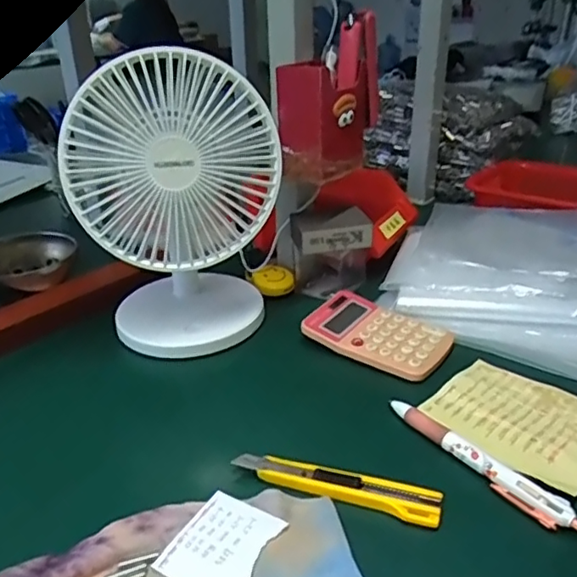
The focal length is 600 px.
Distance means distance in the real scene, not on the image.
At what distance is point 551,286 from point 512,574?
10.35 inches

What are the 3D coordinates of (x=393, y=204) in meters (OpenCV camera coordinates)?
(0.121, -0.096, 0.687)

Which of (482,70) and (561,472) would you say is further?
(482,70)

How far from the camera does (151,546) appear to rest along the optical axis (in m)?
0.334

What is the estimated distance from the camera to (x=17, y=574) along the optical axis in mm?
312

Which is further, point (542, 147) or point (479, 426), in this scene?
point (542, 147)

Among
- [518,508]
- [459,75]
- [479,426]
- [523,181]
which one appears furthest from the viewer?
[459,75]

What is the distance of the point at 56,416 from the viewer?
1.842 ft

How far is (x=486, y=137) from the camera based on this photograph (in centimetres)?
79.1

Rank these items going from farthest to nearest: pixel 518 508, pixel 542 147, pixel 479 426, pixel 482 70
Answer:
pixel 482 70 → pixel 542 147 → pixel 479 426 → pixel 518 508

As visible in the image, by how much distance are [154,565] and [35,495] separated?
0.278 meters

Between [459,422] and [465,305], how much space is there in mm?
139

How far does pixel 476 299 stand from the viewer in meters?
0.532

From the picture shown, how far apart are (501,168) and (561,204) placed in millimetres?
135

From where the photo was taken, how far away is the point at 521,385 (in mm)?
455

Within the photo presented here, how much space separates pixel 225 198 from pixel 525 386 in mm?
285

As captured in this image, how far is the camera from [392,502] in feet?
1.146

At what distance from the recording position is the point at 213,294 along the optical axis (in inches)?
22.62

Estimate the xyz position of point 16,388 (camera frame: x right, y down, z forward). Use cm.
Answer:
(-25.6, 9.4, 55.8)

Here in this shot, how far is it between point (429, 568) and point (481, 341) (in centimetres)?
20.4

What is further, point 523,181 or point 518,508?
point 523,181

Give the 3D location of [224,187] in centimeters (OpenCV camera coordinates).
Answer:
(-5.4, -8.5, 50.4)

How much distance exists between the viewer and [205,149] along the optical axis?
0.504 meters
